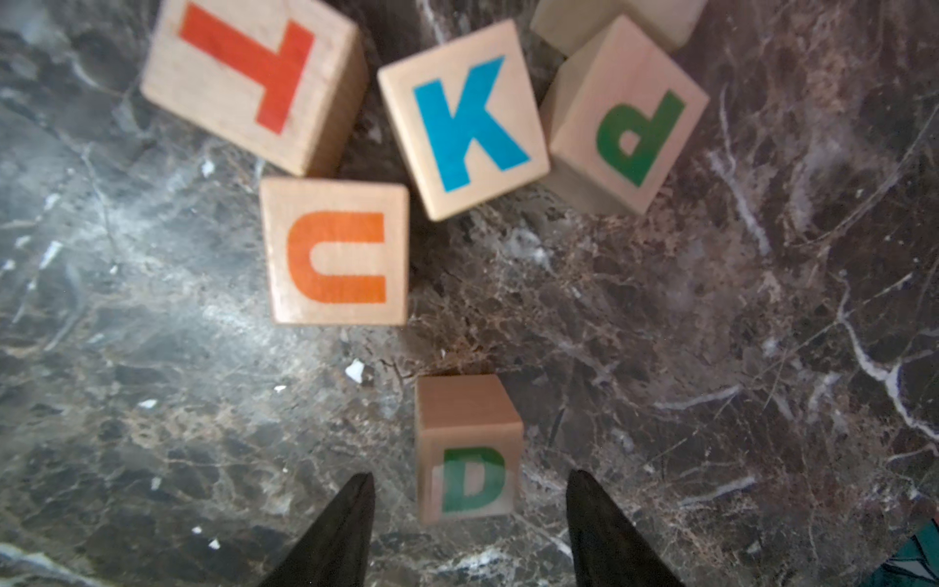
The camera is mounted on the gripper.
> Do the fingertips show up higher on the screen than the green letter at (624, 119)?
No
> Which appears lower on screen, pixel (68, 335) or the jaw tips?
The jaw tips
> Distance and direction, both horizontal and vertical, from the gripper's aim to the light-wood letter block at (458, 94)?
0.2 centimeters left; 9.3 centimeters up
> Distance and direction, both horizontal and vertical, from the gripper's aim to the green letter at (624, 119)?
3.5 centimeters right; 8.9 centimeters up
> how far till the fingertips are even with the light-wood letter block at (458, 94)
Approximately 1.5 centimeters
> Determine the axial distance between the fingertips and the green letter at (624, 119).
Approximately 2.2 centimeters
